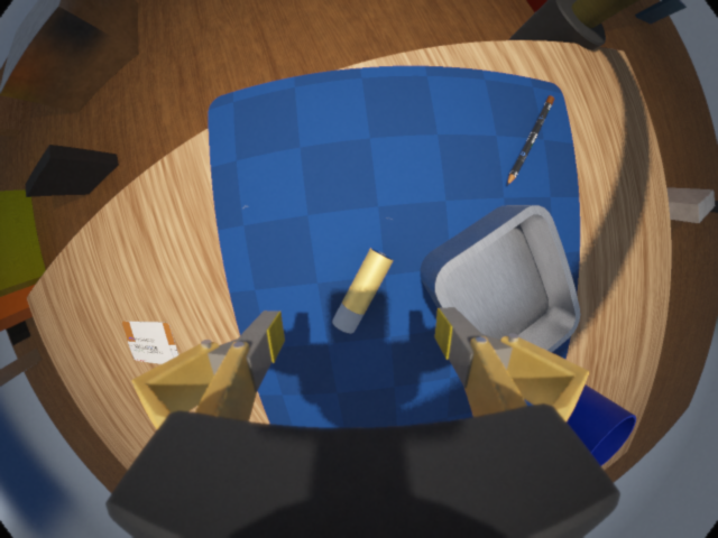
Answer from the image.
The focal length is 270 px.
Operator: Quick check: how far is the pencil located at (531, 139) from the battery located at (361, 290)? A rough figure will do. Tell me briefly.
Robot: 211 millimetres or so.
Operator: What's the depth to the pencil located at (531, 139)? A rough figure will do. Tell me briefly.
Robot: 200 millimetres.
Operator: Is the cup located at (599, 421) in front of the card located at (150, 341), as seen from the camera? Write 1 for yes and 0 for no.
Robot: 1
